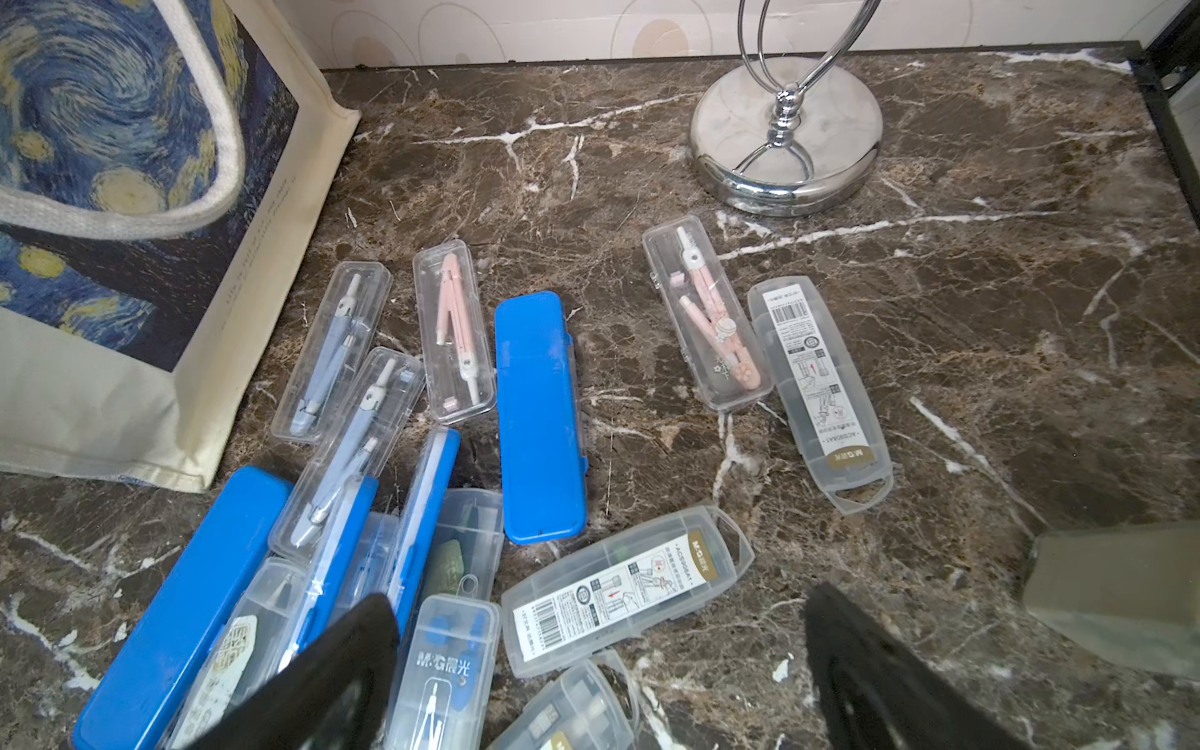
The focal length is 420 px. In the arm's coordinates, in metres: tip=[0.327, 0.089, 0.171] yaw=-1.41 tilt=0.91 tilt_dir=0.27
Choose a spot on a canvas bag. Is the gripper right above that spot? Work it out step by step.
Canvas bag: pixel (177, 131)
Where the gripper would land: (636, 596)
Gap right in the picture ~ -0.262 m
Gap up in the picture ~ 0.233 m
Picture right, in the arm's axes = (cos(yaw), sin(yaw)) = (cos(-1.41), sin(-1.41)) = (0.160, -0.987)
Picture up, in the arm's axes = (-sin(yaw), cos(yaw)) = (0.987, 0.160)
Move = gap right * picture right + gap up * picture up = -0.262 * (0.160, -0.987) + 0.233 * (0.987, 0.160) = (0.188, 0.296) m
New position = tip + move = (0.327, 0.089) + (0.188, 0.296) = (0.515, 0.385) m
Distance to move = sqrt(0.188**2 + 0.296**2) = 0.351 m
Lined up (within 0.02 m)? 0.351 >= 0.02, so no
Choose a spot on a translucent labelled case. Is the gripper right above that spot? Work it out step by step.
Translucent labelled case: pixel (339, 337)
Where the gripper would land: (636, 596)
Gap right in the picture ~ -0.221 m
Gap up in the picture ~ 0.162 m
Picture right, in the arm's axes = (cos(yaw), sin(yaw)) = (cos(-1.41), sin(-1.41)) = (0.160, -0.987)
Picture up, in the arm's axes = (-sin(yaw), cos(yaw)) = (0.987, 0.160)
Move = gap right * picture right + gap up * picture up = -0.221 * (0.160, -0.987) + 0.162 * (0.987, 0.160) = (0.125, 0.244) m
New position = tip + move = (0.327, 0.089) + (0.125, 0.244) = (0.452, 0.333) m
Distance to move = sqrt(0.125**2 + 0.244**2) = 0.274 m
Lined up (within 0.02 m)? 0.274 >= 0.02, so no
